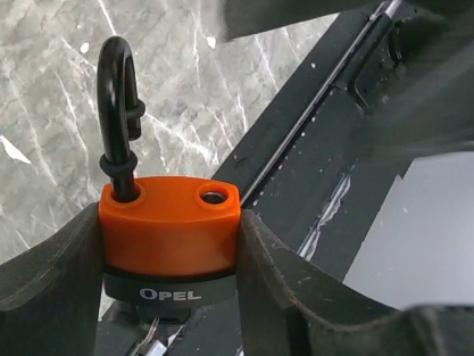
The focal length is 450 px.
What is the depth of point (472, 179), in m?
0.518
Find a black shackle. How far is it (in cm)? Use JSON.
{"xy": [122, 109], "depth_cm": 11.3}
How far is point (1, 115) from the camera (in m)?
0.278
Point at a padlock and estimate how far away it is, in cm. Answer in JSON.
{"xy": [169, 229], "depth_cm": 12.6}
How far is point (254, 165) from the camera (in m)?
0.370
